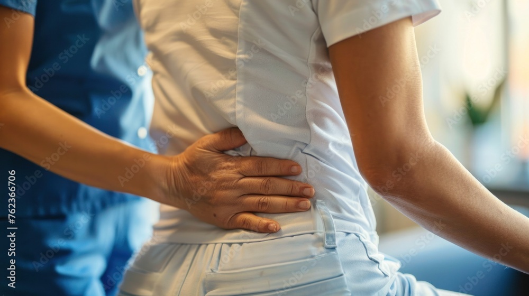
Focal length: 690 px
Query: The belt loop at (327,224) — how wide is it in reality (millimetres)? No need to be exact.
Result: 13 millimeters
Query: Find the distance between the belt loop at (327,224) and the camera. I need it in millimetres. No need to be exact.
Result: 826 millimeters
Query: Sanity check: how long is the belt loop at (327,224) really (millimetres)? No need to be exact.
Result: 60 millimeters
